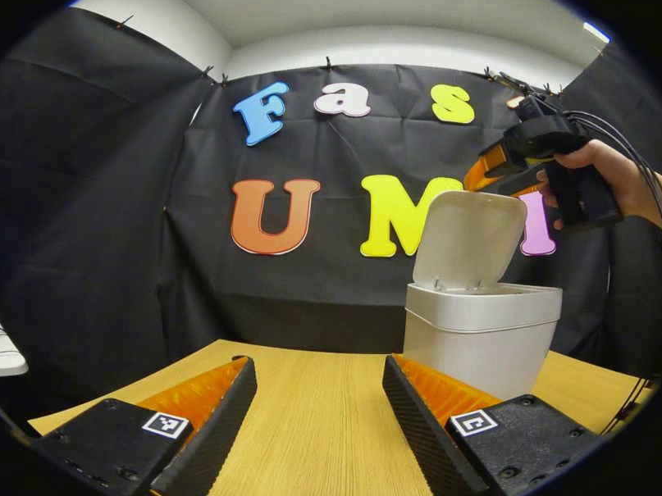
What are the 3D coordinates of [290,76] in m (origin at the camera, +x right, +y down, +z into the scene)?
(-0.166, -0.841, 0.895)

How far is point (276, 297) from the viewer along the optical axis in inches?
31.09

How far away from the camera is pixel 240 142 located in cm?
86.9

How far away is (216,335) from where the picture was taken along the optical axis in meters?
0.796

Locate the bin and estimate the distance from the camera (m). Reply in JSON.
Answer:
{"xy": [478, 337], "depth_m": 0.236}

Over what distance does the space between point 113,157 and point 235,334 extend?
30.85 inches

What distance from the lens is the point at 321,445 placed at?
0.278m

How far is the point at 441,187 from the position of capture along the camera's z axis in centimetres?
79.5

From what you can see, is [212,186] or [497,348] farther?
[212,186]

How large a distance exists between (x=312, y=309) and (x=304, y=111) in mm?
814

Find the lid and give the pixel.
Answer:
(468, 234)

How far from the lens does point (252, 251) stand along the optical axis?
0.813 meters

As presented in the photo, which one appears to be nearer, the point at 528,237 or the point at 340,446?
the point at 340,446

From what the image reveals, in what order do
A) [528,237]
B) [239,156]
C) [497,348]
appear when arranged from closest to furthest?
1. [497,348]
2. [528,237]
3. [239,156]

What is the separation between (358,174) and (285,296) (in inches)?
19.78

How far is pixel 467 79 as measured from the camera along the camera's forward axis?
2.682ft

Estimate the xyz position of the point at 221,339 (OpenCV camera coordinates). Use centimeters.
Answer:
(-36.3, 34.5, 76.6)

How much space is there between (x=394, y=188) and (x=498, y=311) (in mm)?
652

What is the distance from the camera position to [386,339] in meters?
0.763
